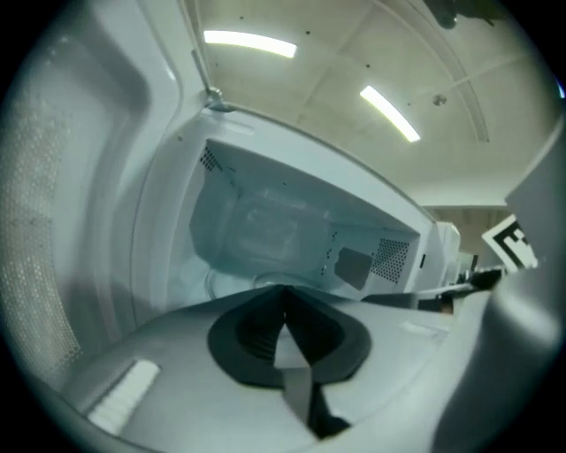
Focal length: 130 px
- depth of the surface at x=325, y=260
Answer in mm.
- 366 mm.
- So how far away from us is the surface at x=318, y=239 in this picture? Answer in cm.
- 38.9 cm.
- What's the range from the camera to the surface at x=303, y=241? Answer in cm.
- 38.4 cm.
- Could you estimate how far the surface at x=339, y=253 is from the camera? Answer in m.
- 0.322 m.
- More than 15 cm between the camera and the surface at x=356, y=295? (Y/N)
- Y.
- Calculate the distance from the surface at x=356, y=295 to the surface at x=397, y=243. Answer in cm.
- 12.7 cm.
